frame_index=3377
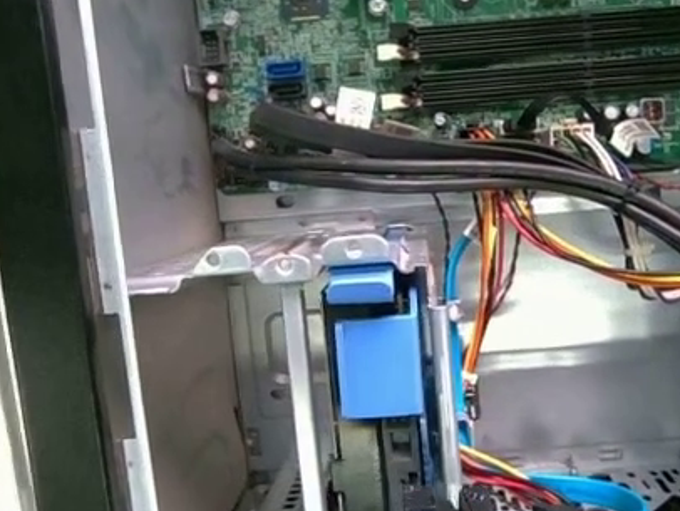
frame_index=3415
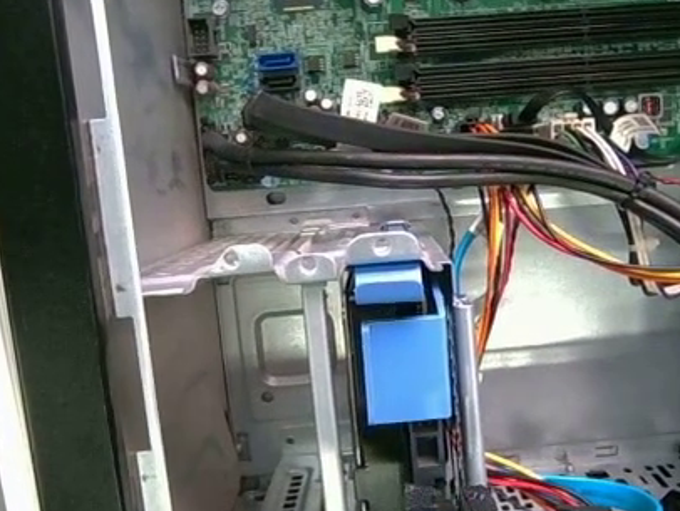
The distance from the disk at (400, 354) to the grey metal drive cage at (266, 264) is 0.039 m.
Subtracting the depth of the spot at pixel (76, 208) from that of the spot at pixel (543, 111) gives 0.129 m.
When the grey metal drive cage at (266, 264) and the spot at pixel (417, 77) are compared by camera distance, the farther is the spot at pixel (417, 77).
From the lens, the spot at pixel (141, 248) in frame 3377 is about 0.237 m away.
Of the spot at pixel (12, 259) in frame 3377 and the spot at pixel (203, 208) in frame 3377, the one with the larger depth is the spot at pixel (203, 208) in frame 3377.
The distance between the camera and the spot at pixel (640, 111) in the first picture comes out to 0.279 m.
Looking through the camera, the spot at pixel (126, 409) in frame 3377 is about 0.170 m away.
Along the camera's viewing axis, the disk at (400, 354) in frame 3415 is 0.163 m out.
